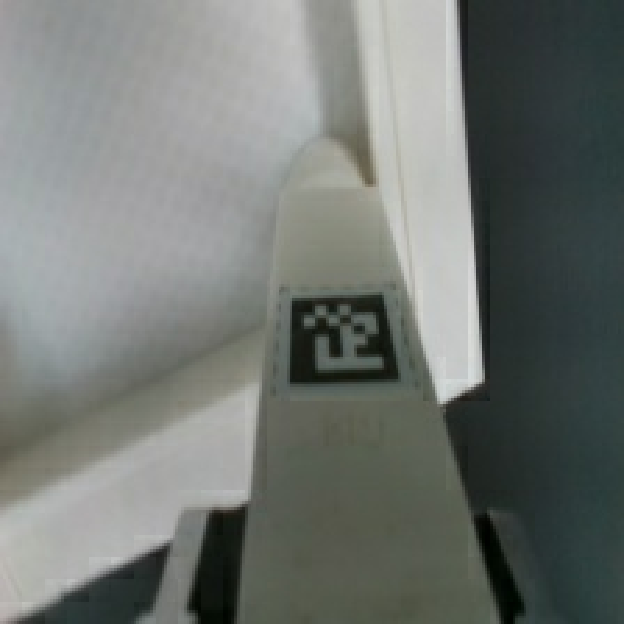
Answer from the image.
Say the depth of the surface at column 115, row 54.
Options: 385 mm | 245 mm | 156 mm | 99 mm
156 mm
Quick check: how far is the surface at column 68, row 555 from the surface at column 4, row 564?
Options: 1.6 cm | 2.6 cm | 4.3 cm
2.6 cm
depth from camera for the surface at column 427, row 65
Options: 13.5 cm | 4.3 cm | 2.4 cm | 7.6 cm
13.5 cm
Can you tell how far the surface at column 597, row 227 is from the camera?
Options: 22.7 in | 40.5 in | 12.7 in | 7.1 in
7.1 in
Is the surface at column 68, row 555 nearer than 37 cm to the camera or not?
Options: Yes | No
Yes
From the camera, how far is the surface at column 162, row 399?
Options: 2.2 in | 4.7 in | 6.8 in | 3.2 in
6.8 in
